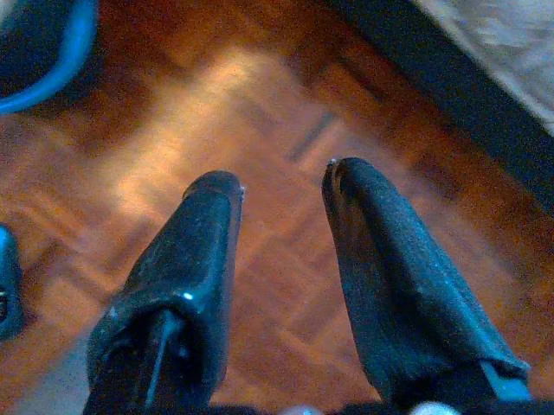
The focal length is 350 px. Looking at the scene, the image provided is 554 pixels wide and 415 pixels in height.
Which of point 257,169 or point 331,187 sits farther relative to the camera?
point 257,169

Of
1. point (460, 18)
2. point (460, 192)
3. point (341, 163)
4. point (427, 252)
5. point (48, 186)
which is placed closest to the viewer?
point (427, 252)

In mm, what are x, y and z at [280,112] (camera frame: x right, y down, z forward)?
(12, -170, 651)

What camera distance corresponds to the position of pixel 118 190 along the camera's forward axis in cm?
62.9

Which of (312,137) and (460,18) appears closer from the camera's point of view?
(460,18)

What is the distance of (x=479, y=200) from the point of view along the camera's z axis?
80.8cm

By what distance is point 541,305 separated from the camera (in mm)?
830

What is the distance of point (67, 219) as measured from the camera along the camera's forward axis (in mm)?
626

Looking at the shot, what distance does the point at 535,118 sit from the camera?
0.509 meters

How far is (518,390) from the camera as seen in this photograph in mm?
56

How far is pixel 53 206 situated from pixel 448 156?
32.52 inches

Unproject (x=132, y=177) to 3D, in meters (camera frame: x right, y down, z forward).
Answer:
(-0.256, -0.046, 0.629)

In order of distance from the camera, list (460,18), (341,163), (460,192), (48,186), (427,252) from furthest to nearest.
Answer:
(460,192), (48,186), (460,18), (341,163), (427,252)

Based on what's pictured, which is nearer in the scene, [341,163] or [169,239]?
[169,239]

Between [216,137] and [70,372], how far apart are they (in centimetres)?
52.4

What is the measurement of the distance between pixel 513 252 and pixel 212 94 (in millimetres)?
779

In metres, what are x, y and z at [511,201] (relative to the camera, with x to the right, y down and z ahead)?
(0.566, -0.002, 0.814)

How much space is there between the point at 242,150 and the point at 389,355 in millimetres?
606

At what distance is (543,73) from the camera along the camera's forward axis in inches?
16.86

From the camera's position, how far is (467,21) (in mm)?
432

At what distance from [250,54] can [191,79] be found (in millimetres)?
117

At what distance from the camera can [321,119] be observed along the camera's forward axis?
66.7 centimetres

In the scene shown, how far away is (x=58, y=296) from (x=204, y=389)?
708 millimetres
